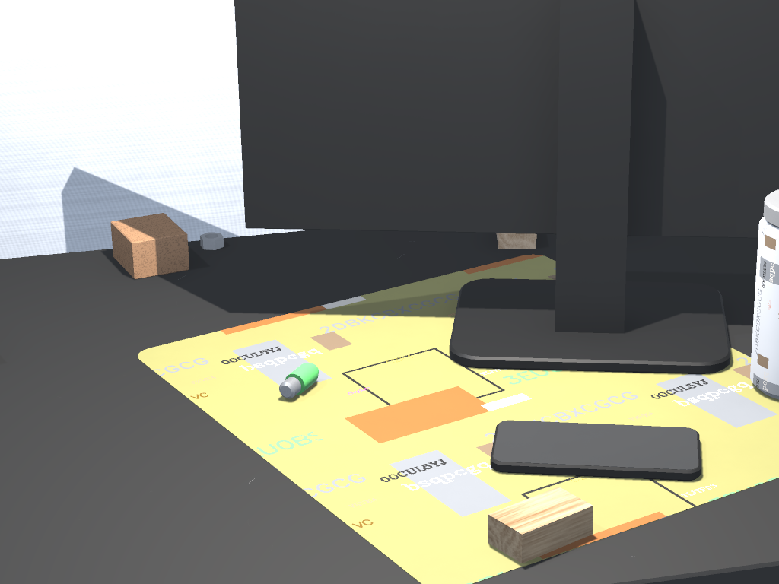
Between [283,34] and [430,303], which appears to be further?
[430,303]

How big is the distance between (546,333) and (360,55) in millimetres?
265

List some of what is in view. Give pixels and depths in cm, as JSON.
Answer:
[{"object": "nut", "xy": [211, 241], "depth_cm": 172.0}, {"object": "box", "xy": [150, 245], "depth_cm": 165.3}]

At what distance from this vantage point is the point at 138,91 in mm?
1753

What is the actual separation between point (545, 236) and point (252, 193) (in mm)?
341

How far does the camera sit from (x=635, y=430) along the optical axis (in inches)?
52.85

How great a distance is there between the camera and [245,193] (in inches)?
59.79

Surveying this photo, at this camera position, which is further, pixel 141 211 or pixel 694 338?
pixel 141 211

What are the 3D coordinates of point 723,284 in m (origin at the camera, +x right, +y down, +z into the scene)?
(0.289, -0.007, 1.624)

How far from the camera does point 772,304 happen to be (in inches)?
54.22

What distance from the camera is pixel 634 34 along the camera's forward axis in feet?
4.71

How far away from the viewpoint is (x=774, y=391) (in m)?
1.40

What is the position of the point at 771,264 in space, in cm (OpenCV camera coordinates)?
(27.8, -2.0, 136.9)

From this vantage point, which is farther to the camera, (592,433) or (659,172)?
(659,172)

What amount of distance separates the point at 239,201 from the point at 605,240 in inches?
18.36

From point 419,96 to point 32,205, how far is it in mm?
472

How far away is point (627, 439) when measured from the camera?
1329 mm

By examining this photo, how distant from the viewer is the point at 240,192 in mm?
1812
